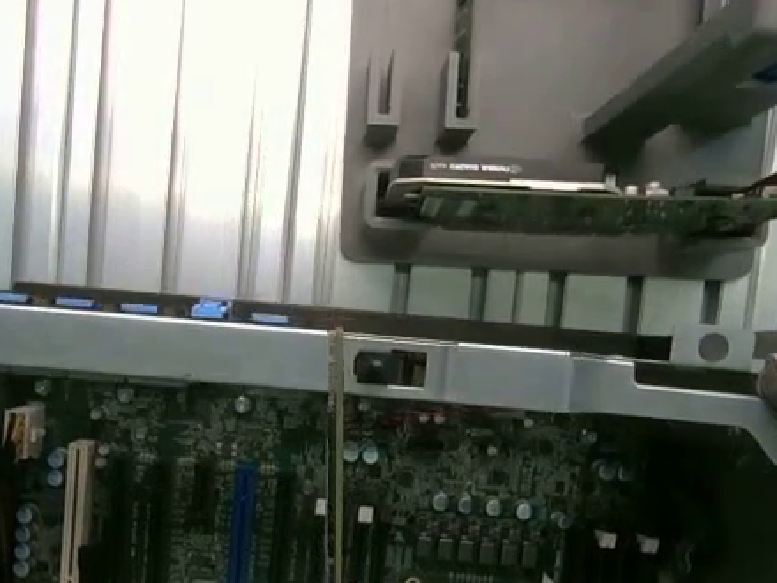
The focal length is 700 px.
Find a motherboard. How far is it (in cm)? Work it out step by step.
Position in the image: (170, 534)
Endpoints: (15, 544), (648, 544)
Size in the image = 648 - 15 = 633 px
Actual size ~ 31.0 cm
Depth = focal length * actual size / size in the image = 700 * 31.0 / 633 = 34.3 cm
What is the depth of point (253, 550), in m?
0.348
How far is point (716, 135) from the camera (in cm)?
33.9
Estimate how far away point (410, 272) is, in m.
0.355
